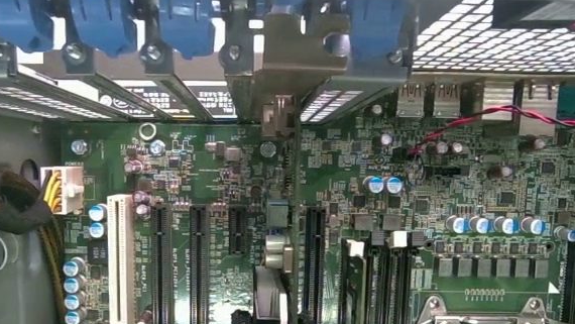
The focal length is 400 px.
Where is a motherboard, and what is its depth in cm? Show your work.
Pixel: (433, 240)
Endpoints: (63, 217), (567, 259)
Span in the image = sqrt((567 - 63)^2 + (259 - 217)^2) = 506 px
True span: about 27.6 cm
Distance = focal length * true span / span in the image = 400 * 27.6 / 506 = 21.8 cm
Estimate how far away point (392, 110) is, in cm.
20.0
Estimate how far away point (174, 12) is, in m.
0.09
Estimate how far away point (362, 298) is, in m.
0.21
